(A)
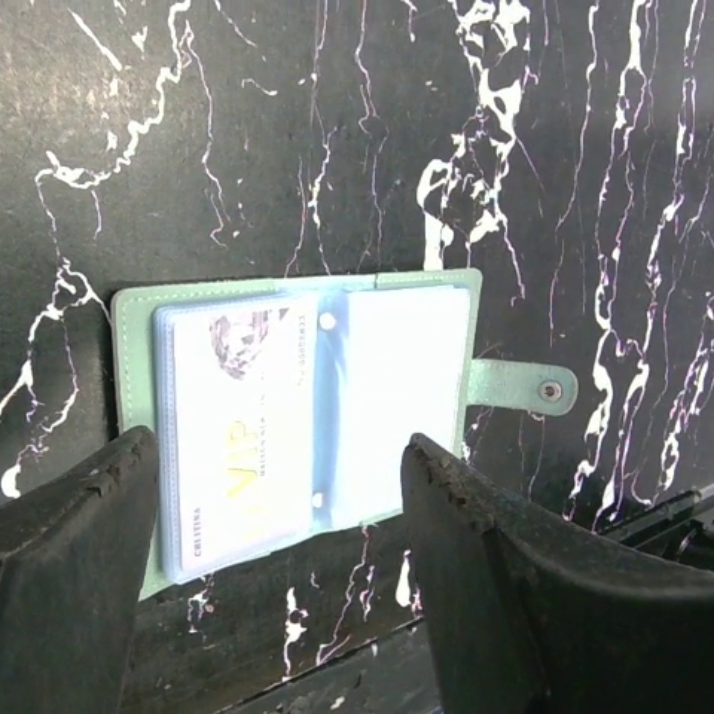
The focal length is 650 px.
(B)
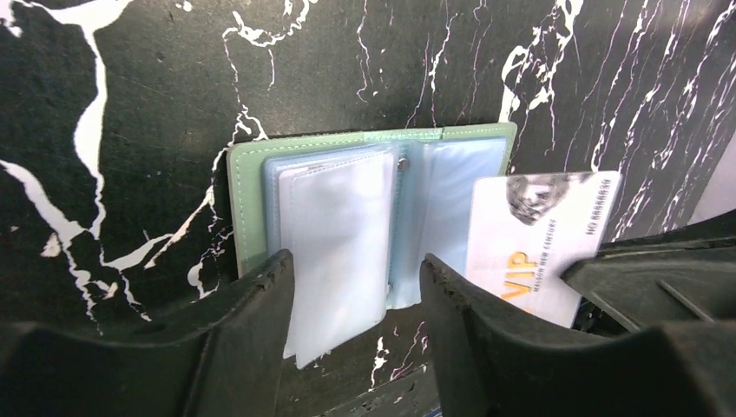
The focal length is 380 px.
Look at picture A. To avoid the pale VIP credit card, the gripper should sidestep right.
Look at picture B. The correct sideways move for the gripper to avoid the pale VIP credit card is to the left.
